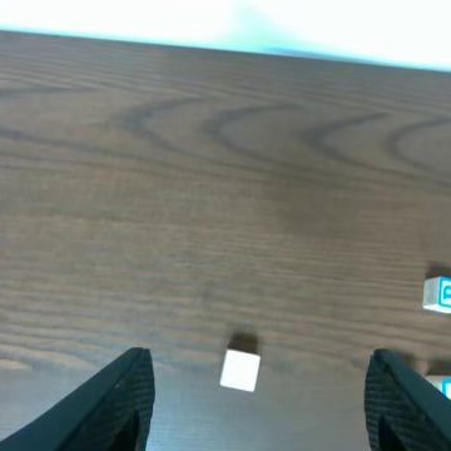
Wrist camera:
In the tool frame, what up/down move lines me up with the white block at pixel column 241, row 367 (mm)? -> down: 199
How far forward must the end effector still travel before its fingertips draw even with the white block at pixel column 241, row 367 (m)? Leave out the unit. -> 0.197
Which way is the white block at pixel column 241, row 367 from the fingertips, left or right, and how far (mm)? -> left: 13
